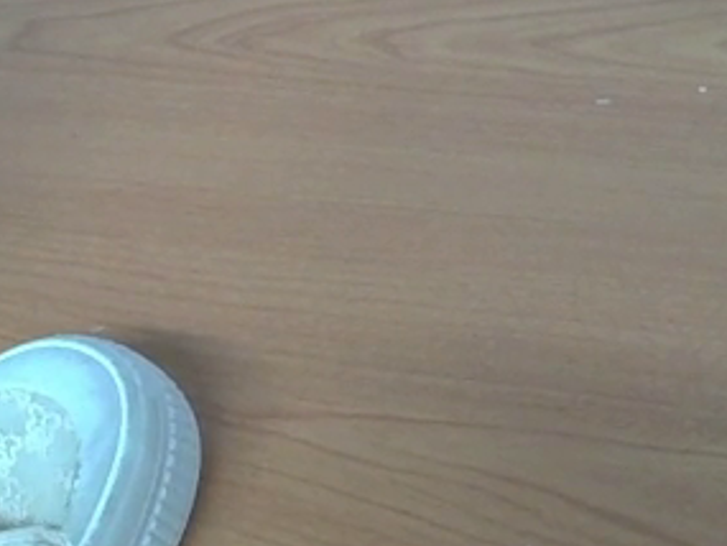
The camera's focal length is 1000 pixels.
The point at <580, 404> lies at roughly 33 centimetres from the camera.
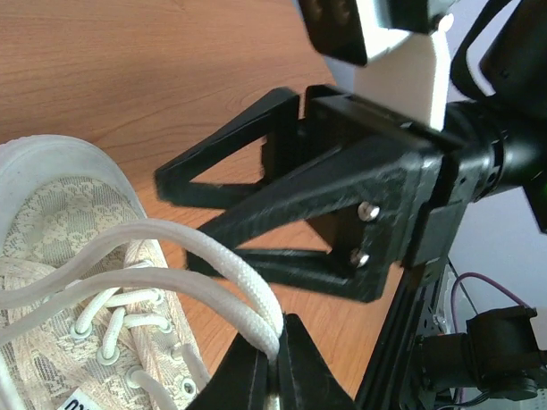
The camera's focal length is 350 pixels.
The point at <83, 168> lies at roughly 18 centimetres from the camera.
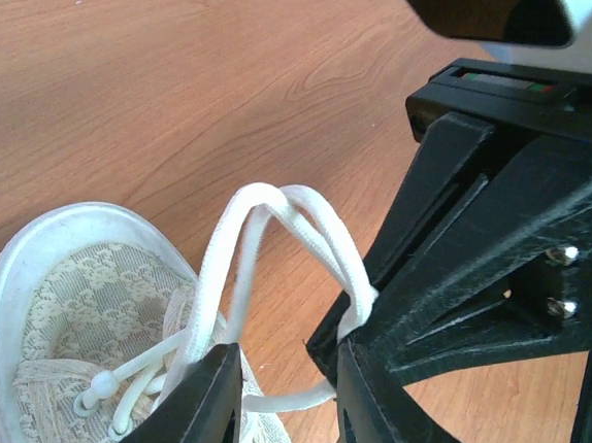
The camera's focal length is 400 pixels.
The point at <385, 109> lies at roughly 38 centimetres from the camera.
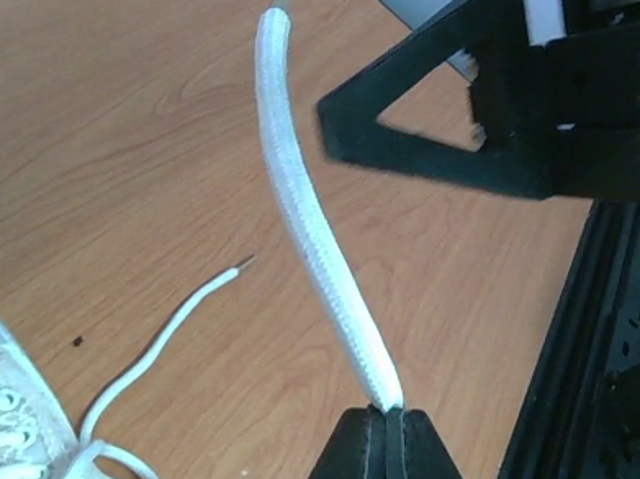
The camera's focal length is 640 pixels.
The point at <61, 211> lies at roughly 36 centimetres from the camera.
